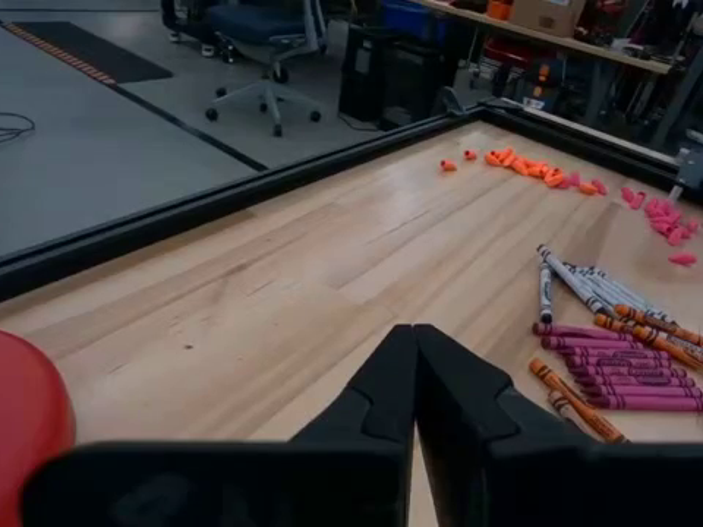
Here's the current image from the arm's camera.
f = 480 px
You're trying to reach the brown crayon seen at (646, 334). Move left or right?
right

